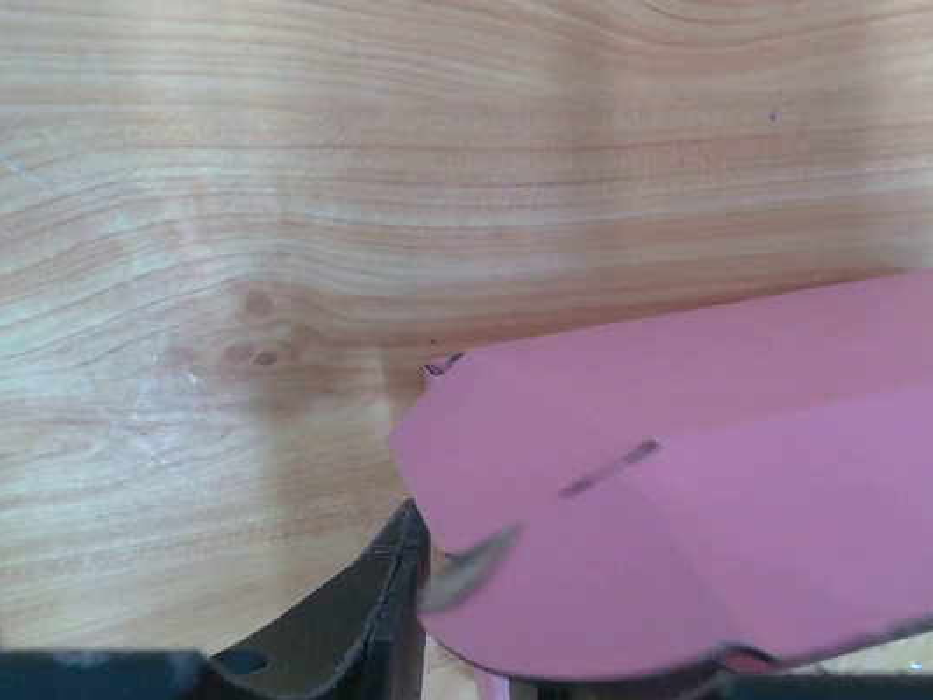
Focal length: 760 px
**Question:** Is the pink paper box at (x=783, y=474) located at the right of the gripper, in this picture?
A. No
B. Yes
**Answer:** B

